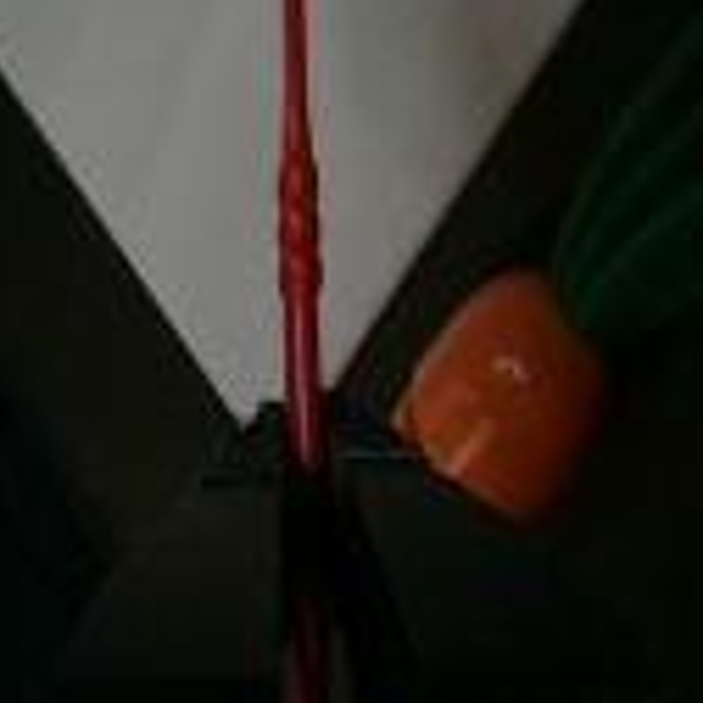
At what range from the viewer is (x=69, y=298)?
31.1 cm

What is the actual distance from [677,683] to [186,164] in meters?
0.170

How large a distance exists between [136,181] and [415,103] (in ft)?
0.332

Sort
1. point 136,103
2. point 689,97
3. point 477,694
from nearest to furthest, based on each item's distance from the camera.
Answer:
point 477,694 < point 689,97 < point 136,103

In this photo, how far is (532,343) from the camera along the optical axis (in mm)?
199

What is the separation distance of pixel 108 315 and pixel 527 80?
168 mm

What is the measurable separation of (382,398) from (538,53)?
88mm

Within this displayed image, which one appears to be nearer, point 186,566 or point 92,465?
point 186,566

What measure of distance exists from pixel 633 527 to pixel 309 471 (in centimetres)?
13.0

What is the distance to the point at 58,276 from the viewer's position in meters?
0.310

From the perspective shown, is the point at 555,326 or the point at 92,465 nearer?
the point at 555,326

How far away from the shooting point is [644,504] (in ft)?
0.722

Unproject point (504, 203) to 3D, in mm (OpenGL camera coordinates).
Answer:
(35, 26, -209)

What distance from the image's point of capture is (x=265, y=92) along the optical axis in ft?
0.764

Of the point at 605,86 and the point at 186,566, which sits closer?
the point at 186,566

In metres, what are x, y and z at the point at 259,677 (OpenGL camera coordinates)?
(-0.008, -0.021, -0.074)

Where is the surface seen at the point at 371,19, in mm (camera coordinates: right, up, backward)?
(4, 59, -209)

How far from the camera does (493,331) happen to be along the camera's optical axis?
0.660ft

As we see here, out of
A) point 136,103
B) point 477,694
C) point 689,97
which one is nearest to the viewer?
point 477,694

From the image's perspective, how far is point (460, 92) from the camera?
0.672 feet

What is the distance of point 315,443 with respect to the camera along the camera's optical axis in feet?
0.398

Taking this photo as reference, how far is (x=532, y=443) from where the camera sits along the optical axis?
0.199 m

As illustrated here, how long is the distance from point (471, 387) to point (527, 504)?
0.080 feet
